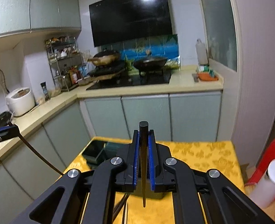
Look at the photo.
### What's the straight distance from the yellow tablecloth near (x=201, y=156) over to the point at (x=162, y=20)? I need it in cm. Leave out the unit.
117.3

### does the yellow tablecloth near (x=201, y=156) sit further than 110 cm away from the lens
No

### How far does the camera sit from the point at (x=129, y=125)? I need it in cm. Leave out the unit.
117.0

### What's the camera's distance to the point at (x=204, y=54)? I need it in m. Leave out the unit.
1.114

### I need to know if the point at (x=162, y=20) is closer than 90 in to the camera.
Yes

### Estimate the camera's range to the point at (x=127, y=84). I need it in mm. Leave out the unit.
1126

